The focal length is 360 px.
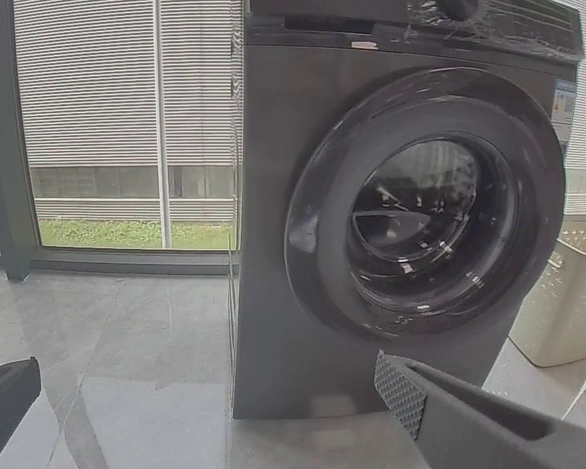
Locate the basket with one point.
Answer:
(579,304)

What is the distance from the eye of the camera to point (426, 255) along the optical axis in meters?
0.673

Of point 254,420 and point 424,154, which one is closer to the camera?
point 424,154

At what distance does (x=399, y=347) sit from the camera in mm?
683

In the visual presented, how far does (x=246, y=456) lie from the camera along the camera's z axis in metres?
0.651

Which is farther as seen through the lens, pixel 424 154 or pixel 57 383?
pixel 57 383

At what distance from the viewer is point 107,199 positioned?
1.093 m

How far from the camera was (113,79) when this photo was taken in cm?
93.0

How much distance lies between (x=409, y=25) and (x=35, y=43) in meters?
1.081

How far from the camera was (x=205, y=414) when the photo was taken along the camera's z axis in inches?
28.48

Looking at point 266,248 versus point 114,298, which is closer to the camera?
point 266,248

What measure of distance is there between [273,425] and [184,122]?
87.0 centimetres

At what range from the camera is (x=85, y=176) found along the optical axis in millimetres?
1043

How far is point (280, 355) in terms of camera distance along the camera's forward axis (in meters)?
0.635

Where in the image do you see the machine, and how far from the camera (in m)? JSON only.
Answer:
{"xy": [391, 177], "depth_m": 0.549}

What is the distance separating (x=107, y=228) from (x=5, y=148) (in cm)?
45.0

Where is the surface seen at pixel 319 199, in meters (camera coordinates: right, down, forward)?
(0.038, -0.048, 0.512)

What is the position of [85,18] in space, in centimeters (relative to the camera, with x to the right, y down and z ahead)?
(-60.4, -65.6, 82.6)

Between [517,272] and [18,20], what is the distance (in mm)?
1485
